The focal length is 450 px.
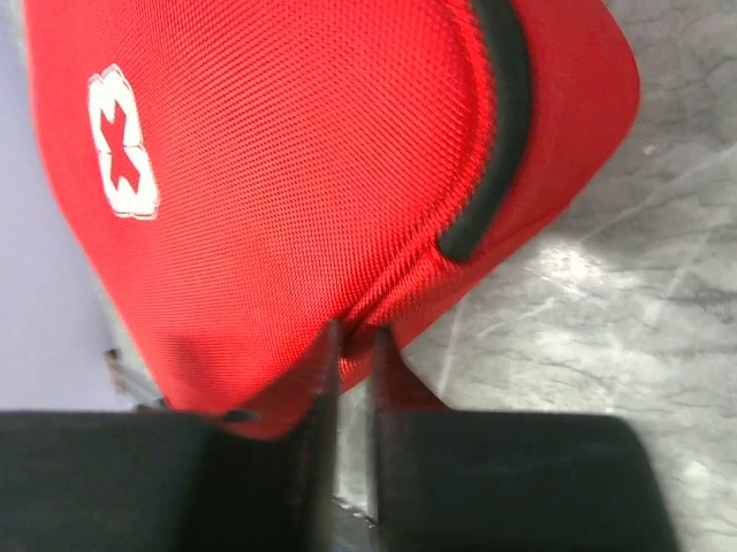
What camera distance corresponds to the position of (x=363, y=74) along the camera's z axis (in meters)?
0.102

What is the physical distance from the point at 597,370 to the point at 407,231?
0.122 metres

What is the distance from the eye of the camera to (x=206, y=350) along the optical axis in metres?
0.188

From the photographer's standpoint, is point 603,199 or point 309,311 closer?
point 309,311

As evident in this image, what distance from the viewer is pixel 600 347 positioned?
0.179 m

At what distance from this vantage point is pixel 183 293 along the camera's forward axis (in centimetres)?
18.0

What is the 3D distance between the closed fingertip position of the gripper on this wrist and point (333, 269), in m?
0.031

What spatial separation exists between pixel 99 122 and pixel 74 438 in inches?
7.26

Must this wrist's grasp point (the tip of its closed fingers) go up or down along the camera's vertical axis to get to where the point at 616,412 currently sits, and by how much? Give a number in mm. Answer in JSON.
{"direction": "down", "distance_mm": 38}

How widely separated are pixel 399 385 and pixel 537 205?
65mm

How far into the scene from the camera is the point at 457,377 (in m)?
0.236

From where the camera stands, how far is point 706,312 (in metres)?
0.151

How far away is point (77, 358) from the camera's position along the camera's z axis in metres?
0.688

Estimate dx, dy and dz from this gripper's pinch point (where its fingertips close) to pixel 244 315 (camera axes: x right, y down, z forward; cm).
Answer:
(-4.2, -0.4, 1.2)

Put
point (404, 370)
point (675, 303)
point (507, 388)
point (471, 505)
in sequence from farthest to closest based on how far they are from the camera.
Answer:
point (507, 388) → point (675, 303) → point (404, 370) → point (471, 505)

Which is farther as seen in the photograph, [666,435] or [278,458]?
[666,435]

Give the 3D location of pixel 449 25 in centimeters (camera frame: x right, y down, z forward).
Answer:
(1.5, -5.0, 9.1)

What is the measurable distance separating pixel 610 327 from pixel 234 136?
0.496 feet

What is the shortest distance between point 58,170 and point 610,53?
24.9 centimetres

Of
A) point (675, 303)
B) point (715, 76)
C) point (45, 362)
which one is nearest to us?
point (715, 76)

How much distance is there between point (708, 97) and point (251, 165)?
13.7cm

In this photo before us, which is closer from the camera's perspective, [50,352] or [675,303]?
[675,303]

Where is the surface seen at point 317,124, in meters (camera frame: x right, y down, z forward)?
(-0.015, -0.037, 0.113)

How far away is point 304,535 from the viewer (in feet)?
0.213

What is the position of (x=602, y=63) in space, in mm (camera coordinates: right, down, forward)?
(61, -57, 122)

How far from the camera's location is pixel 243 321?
16.3cm

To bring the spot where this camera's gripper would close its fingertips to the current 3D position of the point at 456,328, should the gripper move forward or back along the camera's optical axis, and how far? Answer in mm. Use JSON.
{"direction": "forward", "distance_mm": 77}
